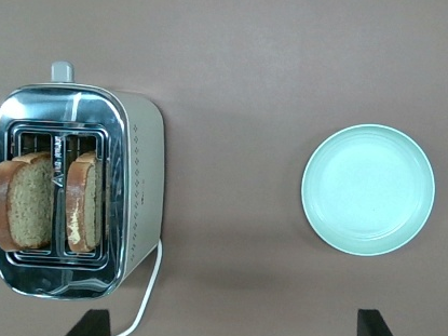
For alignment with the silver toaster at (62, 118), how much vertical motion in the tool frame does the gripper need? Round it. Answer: 8 cm up in the wrist view.
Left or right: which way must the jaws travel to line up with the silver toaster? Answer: Left.
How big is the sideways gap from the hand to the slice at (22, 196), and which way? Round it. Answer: It's 25 cm to the left.
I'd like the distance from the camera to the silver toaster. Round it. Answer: That's 46 cm.
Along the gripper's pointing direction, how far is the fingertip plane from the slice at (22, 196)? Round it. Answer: The slice at (22, 196) is 28 cm ahead.
